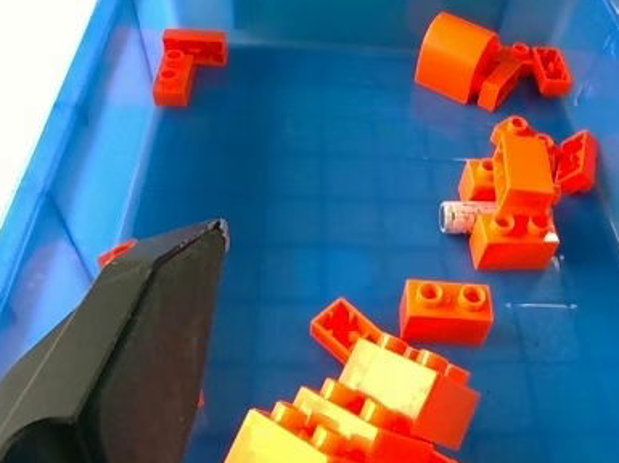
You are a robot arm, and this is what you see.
Question: Stitching this image onto the left end of a panorama, would the orange brick located at (439, 312) sit nearer the stitch line than the far edge?
(a) no (b) yes
Answer: b

Question: If someone accidentally deleted half the image and the orange brick located at (439, 312) survived, which half went, right or left?
(a) right (b) left
Answer: b

